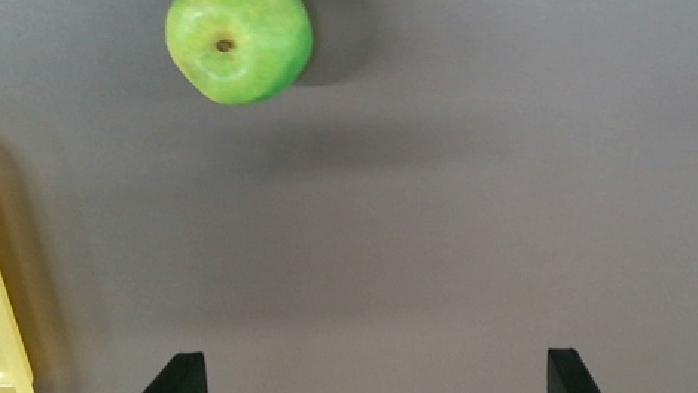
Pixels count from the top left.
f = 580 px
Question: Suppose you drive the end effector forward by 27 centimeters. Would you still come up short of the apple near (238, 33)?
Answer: no

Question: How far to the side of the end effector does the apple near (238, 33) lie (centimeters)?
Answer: 8.6 centimeters left, more or less.

